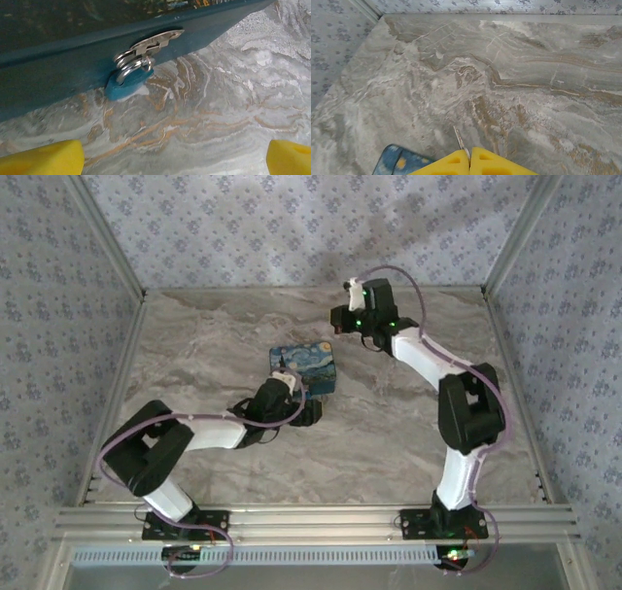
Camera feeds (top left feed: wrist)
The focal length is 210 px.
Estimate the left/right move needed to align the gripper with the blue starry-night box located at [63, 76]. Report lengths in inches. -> 1.5 inches to the left
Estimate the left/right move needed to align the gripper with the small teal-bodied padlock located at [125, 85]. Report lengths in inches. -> 1.0 inches to the left
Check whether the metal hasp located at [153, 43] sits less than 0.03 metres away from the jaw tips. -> no
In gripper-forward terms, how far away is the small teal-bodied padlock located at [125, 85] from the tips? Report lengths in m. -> approx. 0.024 metres
